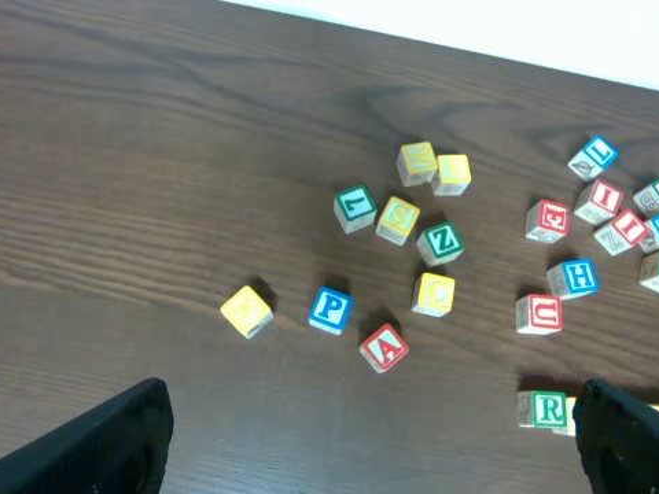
**closer one? the spot at (470,96) / the spot at (652,305)
Answer in JSON.**
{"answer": "spot at (652,305)"}

**From the camera, how far is the spot at (515,434) in inches? Answer in JSON.**
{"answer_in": 14.7}

**Estimate the distance from the camera to the spot at (317,351). Answer in inches. Answer in JSON.**
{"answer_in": 15.5}

**From the spot at (328,121), how far is the spot at (317,351) in inches? Answer in JSON.**
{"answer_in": 9.3}

**Camera-to-spot at (652,131) range in inches? Answer in JSON.**
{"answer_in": 18.9}

**How far away from the viewer does the spot at (328,121) sit in inches? Answer in JSON.**
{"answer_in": 18.5}

**What is the distance between the camera and the spot at (518,295) in inches? Answer in JSON.**
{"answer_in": 16.3}

**how far the spot at (515,434) from the spot at (518,295)
Answer in inches. Answer in JSON.**
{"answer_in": 4.9}

